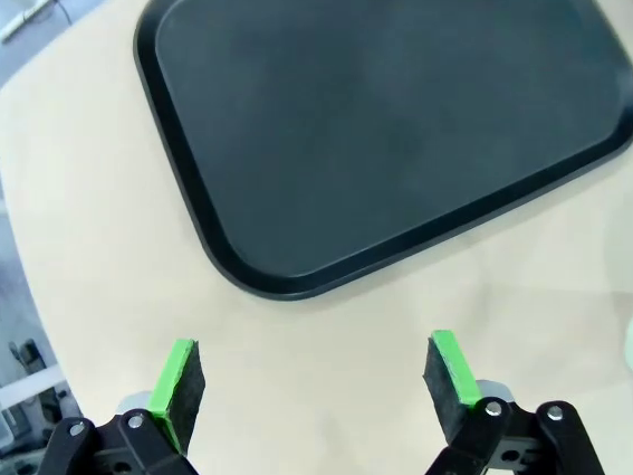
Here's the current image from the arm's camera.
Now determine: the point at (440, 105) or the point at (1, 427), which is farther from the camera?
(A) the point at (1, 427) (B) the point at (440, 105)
(A) the point at (1, 427)
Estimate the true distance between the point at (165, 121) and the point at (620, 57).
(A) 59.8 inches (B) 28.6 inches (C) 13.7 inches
(C) 13.7 inches
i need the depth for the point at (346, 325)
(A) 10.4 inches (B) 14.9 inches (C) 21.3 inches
(A) 10.4 inches
